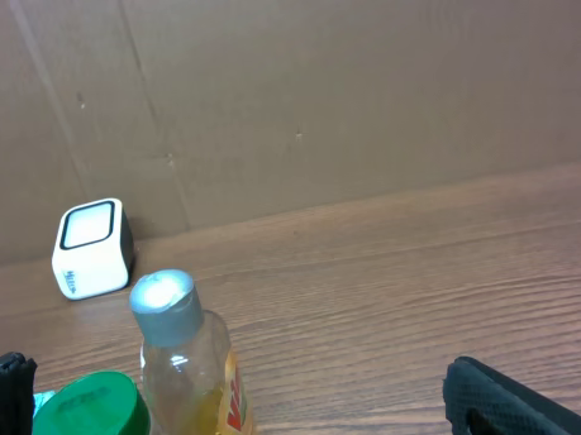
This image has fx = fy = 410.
Prompt: Looking at the fingertips, which is closer: the green-lidded jar near [91, 421] or the silver cap near [165, 301]?
Response: the silver cap

